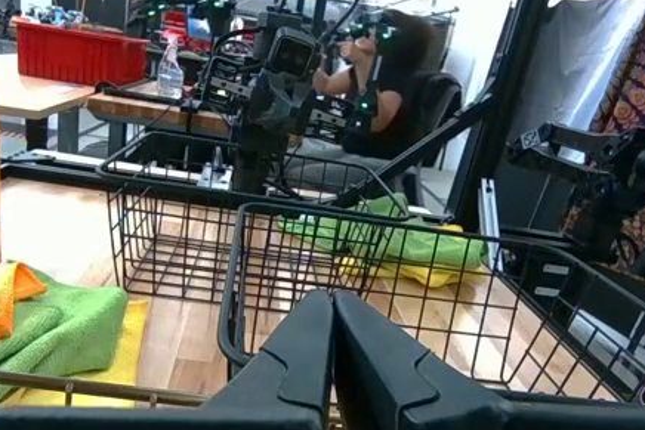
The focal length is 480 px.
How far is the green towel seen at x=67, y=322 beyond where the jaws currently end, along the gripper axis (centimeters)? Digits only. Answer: 19.7
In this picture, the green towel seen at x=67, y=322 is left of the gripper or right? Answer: left
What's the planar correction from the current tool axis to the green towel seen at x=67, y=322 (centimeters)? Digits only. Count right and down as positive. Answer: -17.0, 12.0
